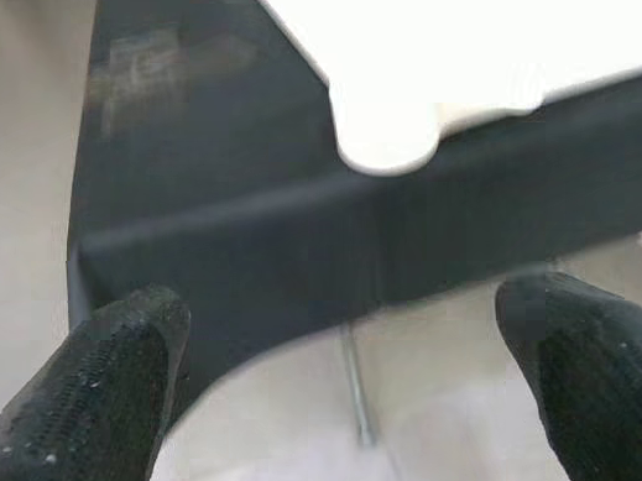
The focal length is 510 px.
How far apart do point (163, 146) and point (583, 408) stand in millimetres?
275

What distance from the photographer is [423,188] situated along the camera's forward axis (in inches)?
9.85

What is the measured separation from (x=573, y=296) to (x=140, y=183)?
241mm

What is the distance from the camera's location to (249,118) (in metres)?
0.312

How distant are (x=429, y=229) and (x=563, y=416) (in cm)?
19.0

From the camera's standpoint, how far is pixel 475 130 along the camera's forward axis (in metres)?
0.255

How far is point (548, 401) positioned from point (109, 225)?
0.224 m

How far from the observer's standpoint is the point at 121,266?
0.251 m

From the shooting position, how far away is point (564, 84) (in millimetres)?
260

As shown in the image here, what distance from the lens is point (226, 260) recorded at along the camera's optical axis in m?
0.259

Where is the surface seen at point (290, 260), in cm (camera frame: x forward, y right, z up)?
(26.4, -1.7, -1.1)

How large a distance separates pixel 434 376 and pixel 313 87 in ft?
2.499

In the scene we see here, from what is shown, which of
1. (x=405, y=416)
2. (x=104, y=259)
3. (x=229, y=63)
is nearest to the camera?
(x=104, y=259)

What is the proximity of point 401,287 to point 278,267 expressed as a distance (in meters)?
0.072

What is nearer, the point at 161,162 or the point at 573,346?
the point at 573,346

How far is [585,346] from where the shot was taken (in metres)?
0.075

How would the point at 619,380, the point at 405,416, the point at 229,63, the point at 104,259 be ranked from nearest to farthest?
the point at 619,380
the point at 104,259
the point at 229,63
the point at 405,416

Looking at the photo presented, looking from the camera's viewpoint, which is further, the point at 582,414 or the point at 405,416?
the point at 405,416

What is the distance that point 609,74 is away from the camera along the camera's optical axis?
0.260 meters

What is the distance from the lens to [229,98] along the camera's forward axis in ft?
1.099

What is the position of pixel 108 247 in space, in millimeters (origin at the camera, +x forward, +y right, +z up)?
(246, -106, -4)

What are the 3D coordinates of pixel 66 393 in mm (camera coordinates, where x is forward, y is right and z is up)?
(63, -33, -20)

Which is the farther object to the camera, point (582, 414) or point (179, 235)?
point (179, 235)
